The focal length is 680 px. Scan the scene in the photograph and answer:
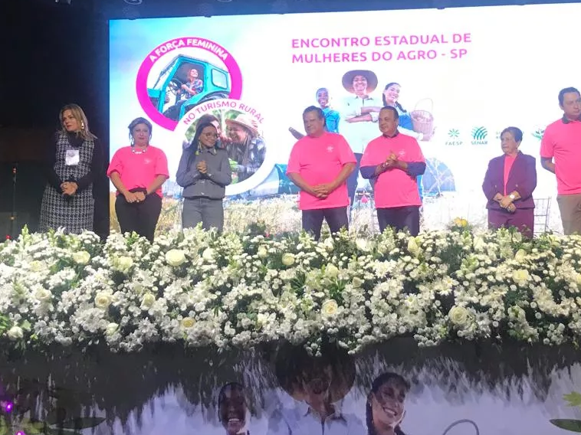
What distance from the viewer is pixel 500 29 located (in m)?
4.94

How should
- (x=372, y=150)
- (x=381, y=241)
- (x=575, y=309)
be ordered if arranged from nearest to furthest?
1. (x=575, y=309)
2. (x=381, y=241)
3. (x=372, y=150)

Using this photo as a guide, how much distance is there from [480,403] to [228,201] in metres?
3.67

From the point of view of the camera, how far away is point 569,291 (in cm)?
178

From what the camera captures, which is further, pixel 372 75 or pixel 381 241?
pixel 372 75

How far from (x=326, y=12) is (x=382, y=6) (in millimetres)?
428

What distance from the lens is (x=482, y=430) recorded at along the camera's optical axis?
1803mm

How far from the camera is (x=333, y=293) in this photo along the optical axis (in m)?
1.85

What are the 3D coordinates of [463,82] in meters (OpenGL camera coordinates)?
(1.29, 1.01, -4.97)

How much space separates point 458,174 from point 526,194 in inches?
24.0

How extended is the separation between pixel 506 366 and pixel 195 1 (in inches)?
168

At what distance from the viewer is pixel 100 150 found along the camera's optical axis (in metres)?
5.25

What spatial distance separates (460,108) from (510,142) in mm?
506

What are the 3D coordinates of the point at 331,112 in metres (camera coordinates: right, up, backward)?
(0.31, 0.79, -5.11)

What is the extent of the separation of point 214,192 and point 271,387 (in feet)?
9.51

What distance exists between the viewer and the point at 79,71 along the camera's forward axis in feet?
17.9

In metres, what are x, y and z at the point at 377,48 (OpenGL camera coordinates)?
(0.66, 1.27, -5.06)

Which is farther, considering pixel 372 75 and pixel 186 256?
pixel 372 75

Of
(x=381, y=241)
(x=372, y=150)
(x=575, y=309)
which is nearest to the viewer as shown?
(x=575, y=309)

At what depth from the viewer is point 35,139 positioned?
5.58 meters

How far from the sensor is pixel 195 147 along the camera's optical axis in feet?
16.2

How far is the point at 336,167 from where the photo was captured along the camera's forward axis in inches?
170

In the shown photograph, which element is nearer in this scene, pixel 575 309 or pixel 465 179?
pixel 575 309
